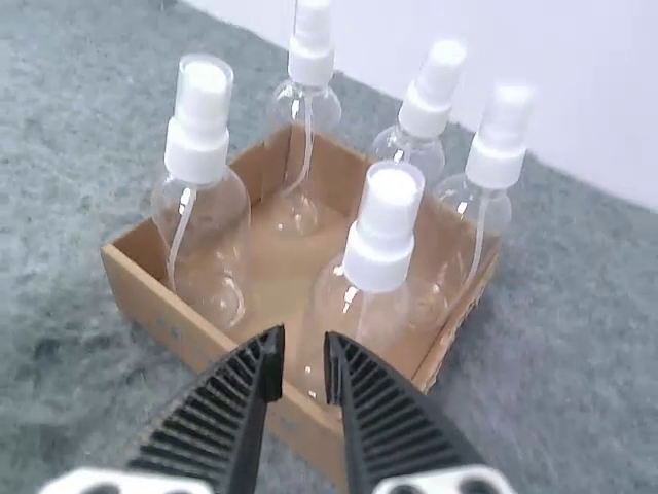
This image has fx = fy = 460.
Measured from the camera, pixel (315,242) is 31.8 centimeters away.
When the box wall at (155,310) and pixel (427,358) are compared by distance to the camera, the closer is the box wall at (155,310).
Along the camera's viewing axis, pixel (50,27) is 43.0 centimeters out.
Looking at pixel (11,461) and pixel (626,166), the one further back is pixel (626,166).
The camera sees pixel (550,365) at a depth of 29.0 centimeters.
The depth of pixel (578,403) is 27.6 centimeters.
